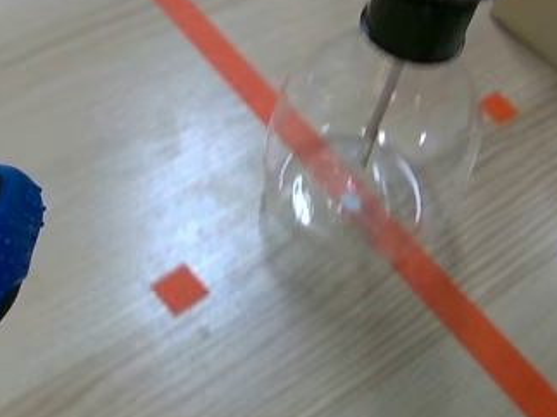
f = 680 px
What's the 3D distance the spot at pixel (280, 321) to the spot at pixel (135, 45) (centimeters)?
18.9 centimeters.
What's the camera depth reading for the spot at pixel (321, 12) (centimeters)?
42.6 centimeters.
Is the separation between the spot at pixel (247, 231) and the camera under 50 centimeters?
Yes.
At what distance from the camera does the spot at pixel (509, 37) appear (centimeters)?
43.3 centimeters.
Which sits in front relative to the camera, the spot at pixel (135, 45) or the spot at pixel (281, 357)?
The spot at pixel (281, 357).
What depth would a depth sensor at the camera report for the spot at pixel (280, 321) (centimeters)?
31.0 centimeters.
